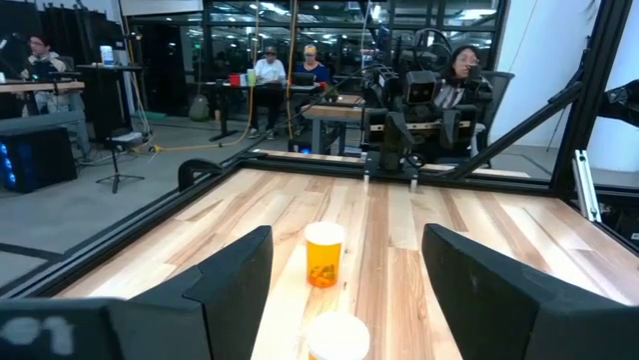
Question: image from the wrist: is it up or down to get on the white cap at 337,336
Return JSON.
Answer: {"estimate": "down"}

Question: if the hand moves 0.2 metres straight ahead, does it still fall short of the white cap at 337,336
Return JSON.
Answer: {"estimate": false}

